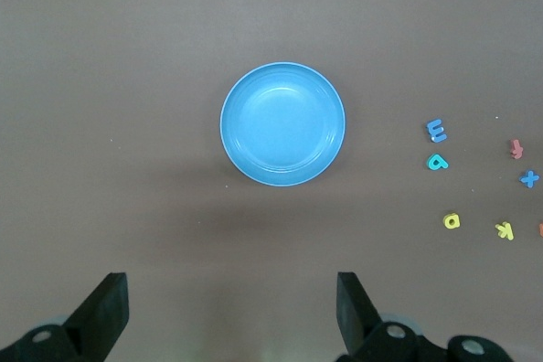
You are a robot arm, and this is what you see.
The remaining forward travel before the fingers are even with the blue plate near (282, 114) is 42.1 centimetres.
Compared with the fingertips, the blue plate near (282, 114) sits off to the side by 5.3 centimetres to the right.
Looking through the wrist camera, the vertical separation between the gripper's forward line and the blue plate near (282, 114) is 7.7 centimetres up.
